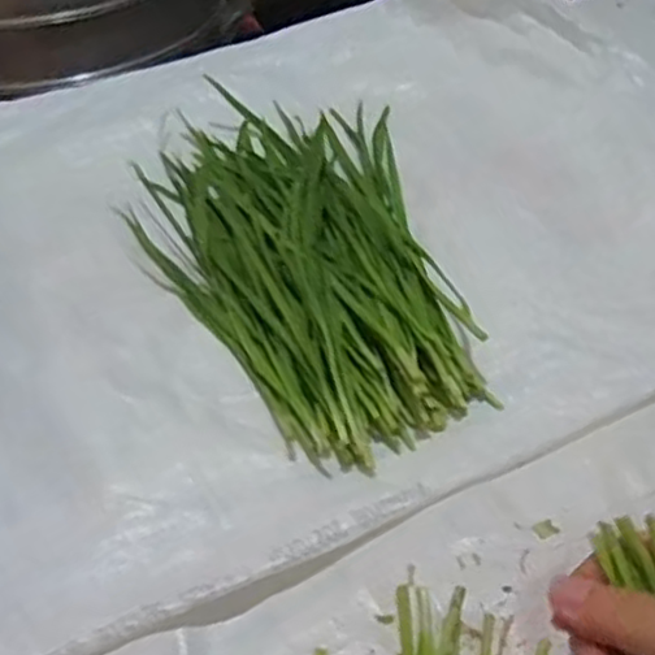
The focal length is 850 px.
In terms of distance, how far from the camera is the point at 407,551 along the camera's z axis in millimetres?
403

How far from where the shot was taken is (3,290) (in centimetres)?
56.5

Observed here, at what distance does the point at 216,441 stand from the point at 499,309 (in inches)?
7.43

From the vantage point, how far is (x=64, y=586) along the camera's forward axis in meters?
0.405

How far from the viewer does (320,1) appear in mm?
2023

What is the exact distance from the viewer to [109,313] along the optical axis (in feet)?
1.742

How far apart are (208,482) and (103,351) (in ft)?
0.371

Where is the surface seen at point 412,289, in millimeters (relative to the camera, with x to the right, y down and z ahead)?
(53, -23, 510)

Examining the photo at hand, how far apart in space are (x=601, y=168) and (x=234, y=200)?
0.883ft

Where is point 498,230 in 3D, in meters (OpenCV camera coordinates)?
(0.119, -0.067, 0.574)

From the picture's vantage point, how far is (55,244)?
587 mm

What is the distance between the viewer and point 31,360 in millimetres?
510

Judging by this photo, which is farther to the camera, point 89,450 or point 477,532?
point 89,450

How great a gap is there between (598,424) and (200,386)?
0.222m

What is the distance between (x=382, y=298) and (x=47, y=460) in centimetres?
20.0

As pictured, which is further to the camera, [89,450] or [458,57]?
[458,57]

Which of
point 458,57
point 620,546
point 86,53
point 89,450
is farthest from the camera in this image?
point 86,53

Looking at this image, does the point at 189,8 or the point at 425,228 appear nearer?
the point at 425,228

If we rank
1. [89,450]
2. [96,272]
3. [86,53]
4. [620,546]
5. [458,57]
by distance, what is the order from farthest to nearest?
[86,53] → [458,57] → [96,272] → [89,450] → [620,546]

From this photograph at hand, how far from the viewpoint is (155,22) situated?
134.5cm

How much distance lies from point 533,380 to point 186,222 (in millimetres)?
277

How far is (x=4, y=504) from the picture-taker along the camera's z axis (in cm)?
44.0

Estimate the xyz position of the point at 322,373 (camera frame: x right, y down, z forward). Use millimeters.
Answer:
(-1, 25, 464)
